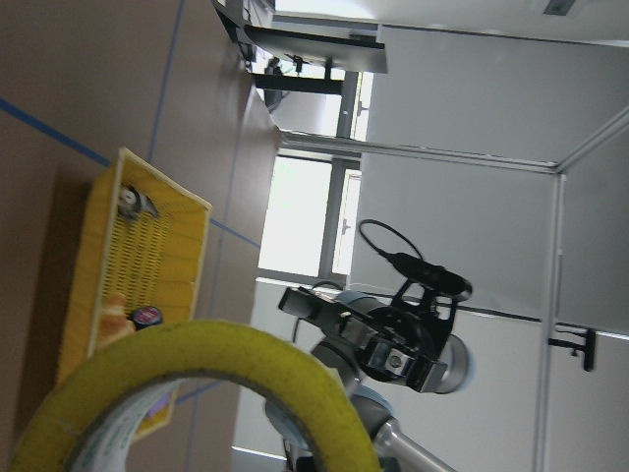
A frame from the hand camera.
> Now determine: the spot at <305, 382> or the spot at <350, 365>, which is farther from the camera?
The spot at <350, 365>
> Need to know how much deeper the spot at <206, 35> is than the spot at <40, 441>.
61cm
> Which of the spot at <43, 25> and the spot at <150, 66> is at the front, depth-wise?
The spot at <43, 25>
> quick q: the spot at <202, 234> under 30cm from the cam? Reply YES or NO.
NO
